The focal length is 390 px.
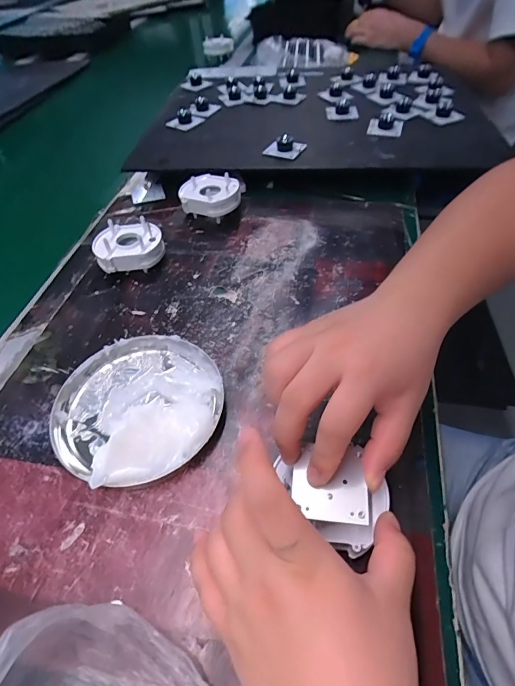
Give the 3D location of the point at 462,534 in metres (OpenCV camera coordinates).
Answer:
(0.196, 0.183, 0.375)

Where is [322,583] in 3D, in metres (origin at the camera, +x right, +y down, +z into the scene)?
(0.028, 0.102, 0.165)

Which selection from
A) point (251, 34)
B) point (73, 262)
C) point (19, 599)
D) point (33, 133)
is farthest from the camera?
point (251, 34)

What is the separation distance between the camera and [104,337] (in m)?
0.360

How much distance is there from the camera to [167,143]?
1.761 feet

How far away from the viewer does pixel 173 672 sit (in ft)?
0.655

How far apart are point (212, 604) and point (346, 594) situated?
0.066 m

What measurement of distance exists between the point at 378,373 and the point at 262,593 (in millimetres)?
119

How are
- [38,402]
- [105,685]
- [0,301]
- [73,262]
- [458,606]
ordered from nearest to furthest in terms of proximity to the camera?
[105,685], [38,402], [458,606], [73,262], [0,301]

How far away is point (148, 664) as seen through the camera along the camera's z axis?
202 mm

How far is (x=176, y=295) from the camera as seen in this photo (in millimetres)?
395

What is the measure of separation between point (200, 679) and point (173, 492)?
0.101 m

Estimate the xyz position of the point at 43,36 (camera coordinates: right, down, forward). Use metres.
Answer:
(-0.593, -0.852, 1.083)

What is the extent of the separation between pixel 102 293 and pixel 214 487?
0.240 metres

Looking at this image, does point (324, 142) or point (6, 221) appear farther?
point (6, 221)

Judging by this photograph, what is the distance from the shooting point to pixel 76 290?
40.3cm

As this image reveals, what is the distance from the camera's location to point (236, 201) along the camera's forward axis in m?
0.461

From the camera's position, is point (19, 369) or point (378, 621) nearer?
point (378, 621)

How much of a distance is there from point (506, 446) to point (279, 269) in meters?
0.345

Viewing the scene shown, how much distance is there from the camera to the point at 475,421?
0.795 m

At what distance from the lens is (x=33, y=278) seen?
2.843ft

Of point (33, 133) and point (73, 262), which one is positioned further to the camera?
point (33, 133)

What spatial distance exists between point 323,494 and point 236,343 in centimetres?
16.6
